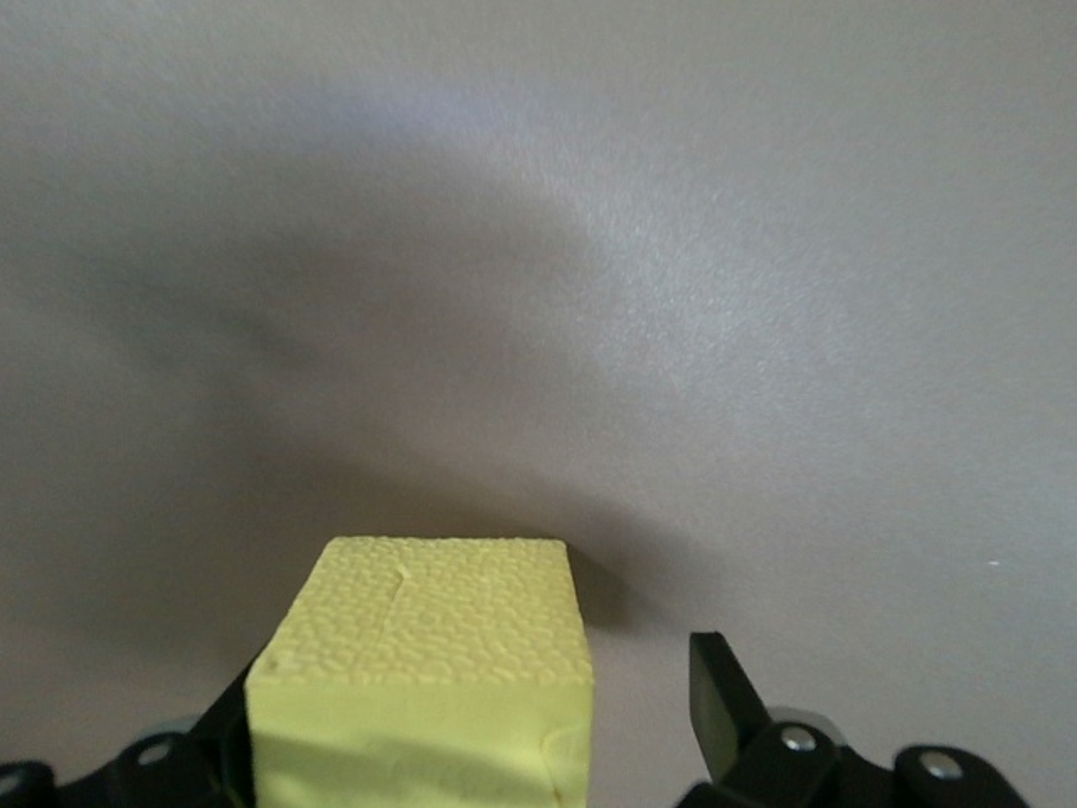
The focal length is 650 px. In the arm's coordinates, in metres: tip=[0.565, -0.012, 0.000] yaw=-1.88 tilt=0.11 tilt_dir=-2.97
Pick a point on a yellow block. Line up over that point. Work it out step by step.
Yellow block: at (424, 677)
Going straight down, the gripper lands at: (499, 634)
Error right in the image ≈ -0.012 m
Error up in the image ≈ 0.027 m (measured in the arm's xy plane; from this camera angle, the point appears below the landing spot)
Image right, in the arm's axes = (cos(yaw), sin(yaw)) = (cos(-1.88), sin(-1.88)) = (-0.304, -0.953)
Image up, in the arm's axes = (-sin(yaw), cos(yaw)) = (0.953, -0.304)
Move = error right · image right + error up · image up = -0.012 · (-0.304, -0.953) + 0.027 · (0.953, -0.304) = (0.029, 0.003) m
New position = tip + move = (0.565, -0.012) + (0.029, 0.003) = (0.594, -0.009) m
Length of the move = √(0.029² + 0.003²) = 0.029 m
Lined up already (within 0.02 m)? 0.029 ≥ 0.02, so no
